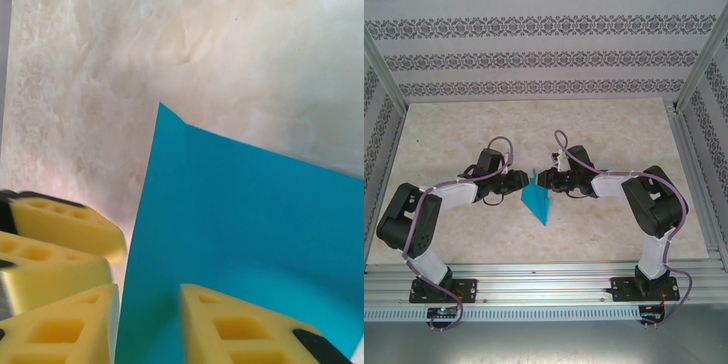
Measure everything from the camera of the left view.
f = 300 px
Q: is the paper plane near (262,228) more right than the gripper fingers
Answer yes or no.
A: yes
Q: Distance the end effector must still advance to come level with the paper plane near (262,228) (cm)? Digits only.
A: 3.2
